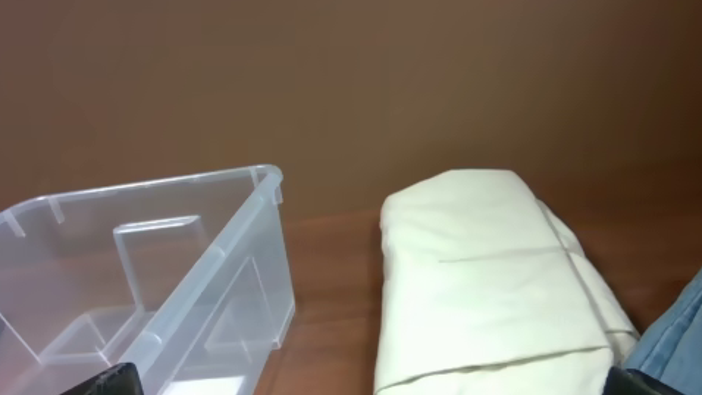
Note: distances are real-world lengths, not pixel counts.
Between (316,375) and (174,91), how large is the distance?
0.39 m

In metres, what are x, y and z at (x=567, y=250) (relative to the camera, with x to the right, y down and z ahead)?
(0.187, 0.046, 0.396)

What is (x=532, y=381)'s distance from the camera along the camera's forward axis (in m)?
0.28

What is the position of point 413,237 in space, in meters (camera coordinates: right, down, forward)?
(0.062, 0.039, 0.461)

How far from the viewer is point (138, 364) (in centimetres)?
22.3

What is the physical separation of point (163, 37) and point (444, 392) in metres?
0.49

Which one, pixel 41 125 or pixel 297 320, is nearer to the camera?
pixel 297 320

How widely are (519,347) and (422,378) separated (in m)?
0.07

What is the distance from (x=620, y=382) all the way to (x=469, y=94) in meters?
0.52

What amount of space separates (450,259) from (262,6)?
347 millimetres

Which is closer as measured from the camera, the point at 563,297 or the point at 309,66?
the point at 563,297

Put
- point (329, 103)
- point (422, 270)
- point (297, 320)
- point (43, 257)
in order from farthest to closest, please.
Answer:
point (329, 103), point (43, 257), point (297, 320), point (422, 270)

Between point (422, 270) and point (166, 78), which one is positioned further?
point (166, 78)

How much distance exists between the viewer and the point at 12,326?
44.0cm

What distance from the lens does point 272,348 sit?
0.41 meters

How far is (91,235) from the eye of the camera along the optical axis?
0.48 meters

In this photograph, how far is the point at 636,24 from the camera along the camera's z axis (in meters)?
0.53

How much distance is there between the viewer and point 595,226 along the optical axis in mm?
482

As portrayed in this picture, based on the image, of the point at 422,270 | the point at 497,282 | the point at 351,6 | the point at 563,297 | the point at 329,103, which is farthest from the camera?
the point at 329,103

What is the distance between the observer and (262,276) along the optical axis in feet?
1.26

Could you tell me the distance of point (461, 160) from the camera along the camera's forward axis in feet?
1.98

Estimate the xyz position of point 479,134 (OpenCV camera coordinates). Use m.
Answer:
(0.161, -0.079, 0.589)

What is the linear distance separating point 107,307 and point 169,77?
270 millimetres
